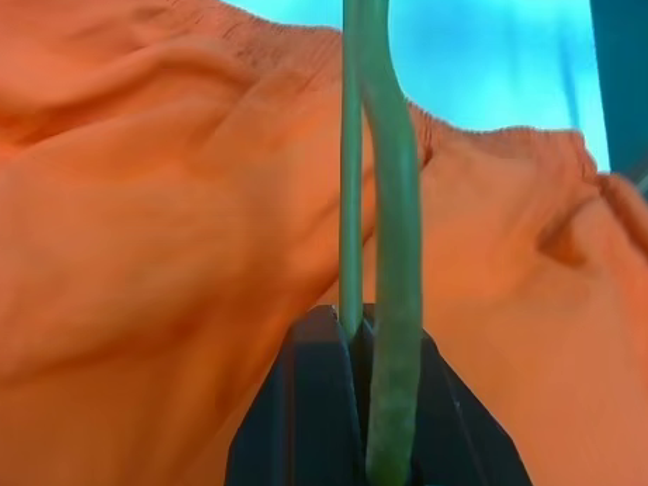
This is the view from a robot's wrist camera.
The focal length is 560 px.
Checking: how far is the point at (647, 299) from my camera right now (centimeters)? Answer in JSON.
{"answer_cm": 18.1}
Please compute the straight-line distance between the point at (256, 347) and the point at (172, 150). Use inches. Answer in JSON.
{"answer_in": 2.8}
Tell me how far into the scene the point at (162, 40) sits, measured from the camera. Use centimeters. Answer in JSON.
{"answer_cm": 20.5}
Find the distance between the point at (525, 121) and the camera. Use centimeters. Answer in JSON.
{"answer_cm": 28.1}
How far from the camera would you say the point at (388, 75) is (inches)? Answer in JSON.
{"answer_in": 2.6}
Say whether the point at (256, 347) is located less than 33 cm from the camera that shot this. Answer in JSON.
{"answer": true}
